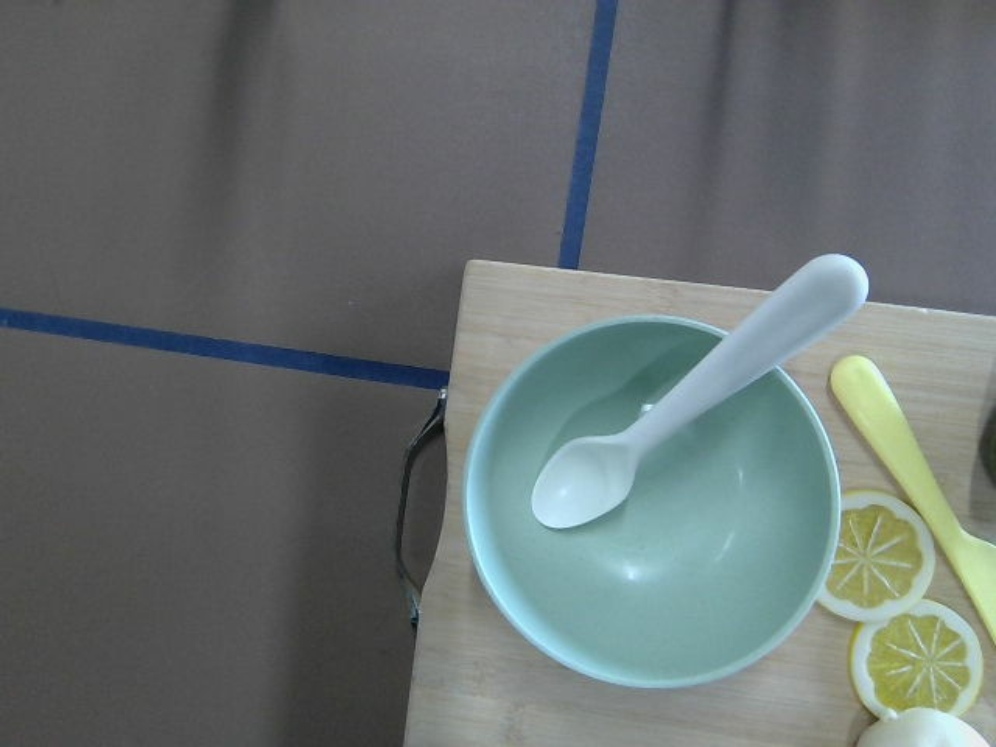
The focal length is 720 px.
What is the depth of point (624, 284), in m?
0.336
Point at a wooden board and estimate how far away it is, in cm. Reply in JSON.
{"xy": [486, 688], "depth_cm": 34.1}
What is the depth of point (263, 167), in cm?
36.7
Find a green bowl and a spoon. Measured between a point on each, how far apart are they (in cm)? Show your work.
Green bowl: pixel (679, 587), depth ≈ 29.9 cm
Spoon: pixel (589, 473), depth ≈ 30.3 cm
Difference in the image plane ≈ 6.0 cm
Depth difference = 30.3 - 29.9 = 0.4 cm
Total distance = √(difference in the image plane² + depth difference²) = √(6.0² + 0.4²) = 6.0 cm
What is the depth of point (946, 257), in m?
0.337
